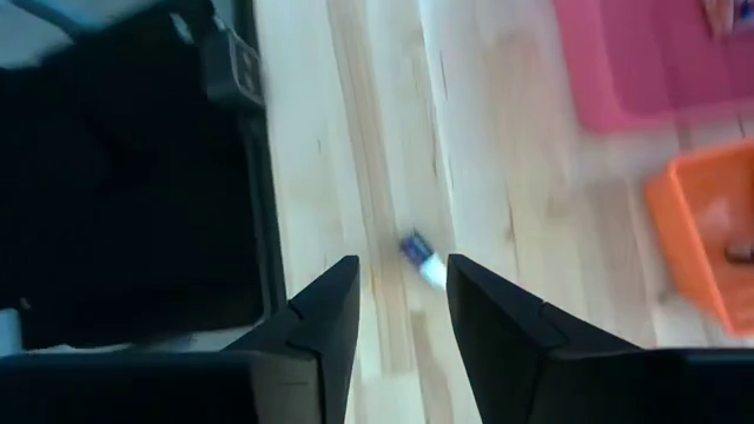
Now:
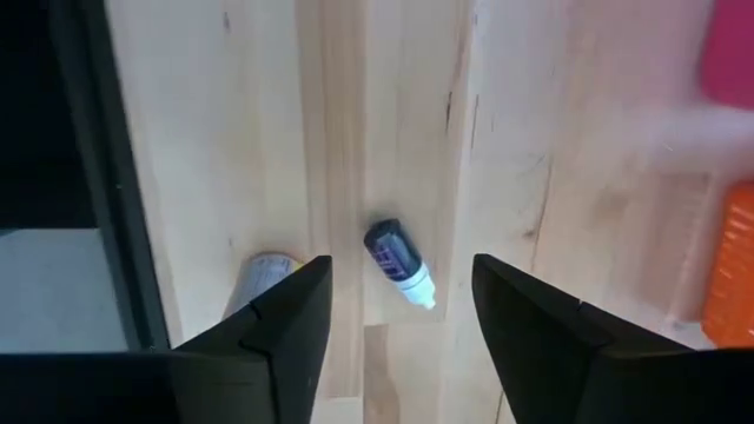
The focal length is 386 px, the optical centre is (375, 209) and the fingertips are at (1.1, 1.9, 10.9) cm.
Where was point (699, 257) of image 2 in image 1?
[647, 242]
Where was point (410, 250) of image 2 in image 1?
[430, 254]
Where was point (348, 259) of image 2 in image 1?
[391, 262]
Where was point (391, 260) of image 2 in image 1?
[419, 262]
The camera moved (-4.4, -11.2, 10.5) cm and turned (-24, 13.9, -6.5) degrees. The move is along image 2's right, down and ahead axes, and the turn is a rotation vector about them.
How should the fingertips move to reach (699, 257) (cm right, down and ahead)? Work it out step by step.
Same point in image 1: (647, 242)
Lens distortion: small
Corrected for the turn = (647, 242) rotated by (24, -13.9, 6.5) degrees = (535, 105)
Shift in x = 535 - 699 = -164 px
Pixels from centre = 535 - 375 = 160 px
Depth = (focal length · move right - pixels from centre · move ahead) / shift = (386 · (-4.4) - 160 · 10.5) / (-164) = (-1698.4 - 1680) / (-164) = -3378.4 / (-164) = 20.6 cm
Right of the camera ≈ 17.6 cm
Down from the camera ≈ 2.6 cm
Offset = (right, down, depth) - fingertips = (17.6, 2.6, 20.6) - (1.1, 1.9, 10.9) = (16.5, 0.7, 9.7) cm
Would the fingertips close on that exact spot? no
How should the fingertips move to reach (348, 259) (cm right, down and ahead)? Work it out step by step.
Same point in image 1: (391, 262)
Lens distortion: small
Corrected for the turn = (391, 262) rotated by (24, -13.9, 6.5) degrees = (297, 92)
Shift in y = 92 - 259 = -167 px
Pixels from centre = 92 - 209 = -117 px
Depth = (focal length · move down - pixels from centre · move ahead) / shift = (386 · (-11.2) - (-117) · 10.5) / (-167) = (-4323.2 - (-1228.5)) / (-167) = -3094.7 / (-167) = 18.5 cm
Right of the camera = (x - centre x) · depth / focal length = (348 - 375) · 18.5 / 386 = -1.3 cm
Down from the camera = (y - centre y) · depth / focal length = (259 - 209) · 18.5 / 386 = 2.4 cm
Offset = (right, down, depth) - fingertips = (-1.3, 2.4, 18.5) - (1.1, 1.9, 10.9) = (-2.4, 0.5, 7.6) cm
Would the fingertips close on that exact spot? no
